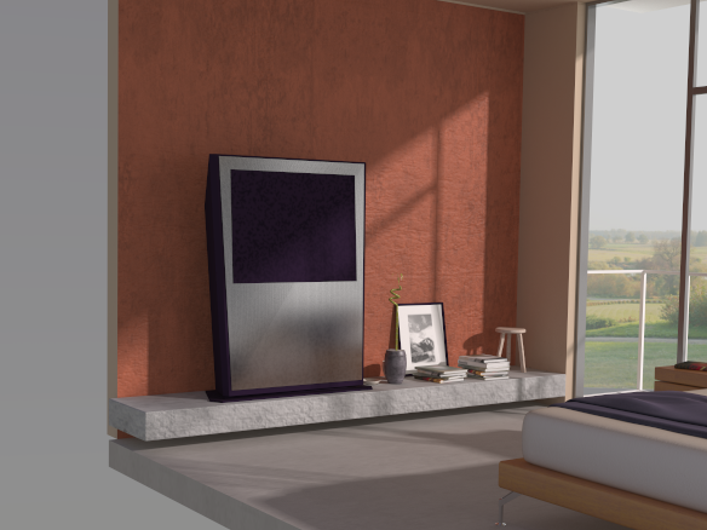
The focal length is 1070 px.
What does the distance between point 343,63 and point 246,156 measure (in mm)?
1295

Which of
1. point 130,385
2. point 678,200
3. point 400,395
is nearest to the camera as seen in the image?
point 130,385

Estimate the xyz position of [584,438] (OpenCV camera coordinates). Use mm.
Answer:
(1014, 765, 4707)

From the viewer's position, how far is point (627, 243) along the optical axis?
82.0 ft

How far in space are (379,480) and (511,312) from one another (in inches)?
128

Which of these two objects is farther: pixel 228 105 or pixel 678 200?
pixel 678 200

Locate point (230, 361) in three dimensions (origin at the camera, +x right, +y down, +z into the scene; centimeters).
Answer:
(-79, 62, 686)

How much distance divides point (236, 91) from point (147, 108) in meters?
0.67

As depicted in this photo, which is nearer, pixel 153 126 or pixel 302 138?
pixel 153 126

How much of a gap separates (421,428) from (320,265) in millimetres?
1361

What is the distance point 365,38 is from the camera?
792 cm

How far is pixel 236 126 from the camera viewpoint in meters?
7.35

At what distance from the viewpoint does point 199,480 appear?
19.2 ft

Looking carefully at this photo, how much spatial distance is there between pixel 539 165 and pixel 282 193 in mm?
2532

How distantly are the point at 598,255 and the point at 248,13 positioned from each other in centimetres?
1888

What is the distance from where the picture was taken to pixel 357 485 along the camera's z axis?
5.82 metres

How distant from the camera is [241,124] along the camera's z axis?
7371 mm

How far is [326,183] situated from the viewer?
24.0 ft

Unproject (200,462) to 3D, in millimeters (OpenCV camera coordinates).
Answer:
(-905, 1170, 6306)

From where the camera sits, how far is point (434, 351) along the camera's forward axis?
27.3ft

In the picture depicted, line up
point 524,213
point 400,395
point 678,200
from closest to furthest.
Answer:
point 400,395
point 524,213
point 678,200

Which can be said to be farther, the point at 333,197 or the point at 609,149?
the point at 609,149

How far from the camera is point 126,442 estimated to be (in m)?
6.85
